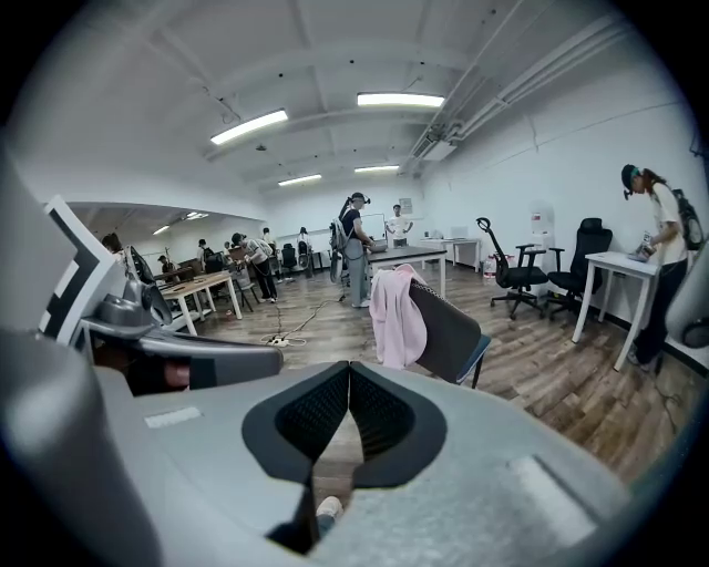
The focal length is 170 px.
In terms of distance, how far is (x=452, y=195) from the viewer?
137.74 inches

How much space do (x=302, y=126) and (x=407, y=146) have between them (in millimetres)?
2691

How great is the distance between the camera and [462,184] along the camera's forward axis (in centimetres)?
304.5

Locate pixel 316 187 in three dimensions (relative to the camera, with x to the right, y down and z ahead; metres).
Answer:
(-1.137, -3.026, 5.015)

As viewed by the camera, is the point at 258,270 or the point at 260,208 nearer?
the point at 258,270

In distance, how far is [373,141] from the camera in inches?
131.72

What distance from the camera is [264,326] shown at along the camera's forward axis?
2037 mm

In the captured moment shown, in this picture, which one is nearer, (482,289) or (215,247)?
(482,289)

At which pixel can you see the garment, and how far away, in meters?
(396,316), 0.465 meters

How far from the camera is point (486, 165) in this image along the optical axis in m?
2.186

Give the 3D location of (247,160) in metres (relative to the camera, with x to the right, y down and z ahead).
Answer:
(-2.554, -2.969, 3.214)

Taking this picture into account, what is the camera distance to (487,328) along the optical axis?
51.68 inches

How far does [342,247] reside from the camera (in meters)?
2.241

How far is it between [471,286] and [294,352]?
2.739 m

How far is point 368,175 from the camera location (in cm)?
491.6

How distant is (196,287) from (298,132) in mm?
3231

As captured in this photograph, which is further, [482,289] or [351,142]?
[351,142]

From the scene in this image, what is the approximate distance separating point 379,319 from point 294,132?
3.794m
